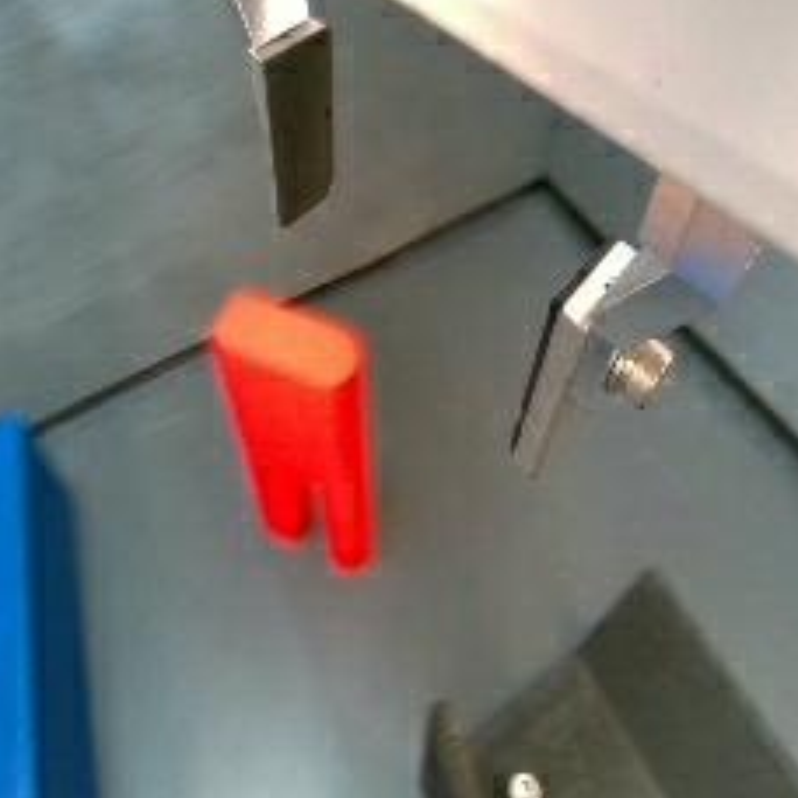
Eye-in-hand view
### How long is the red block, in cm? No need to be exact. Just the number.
10

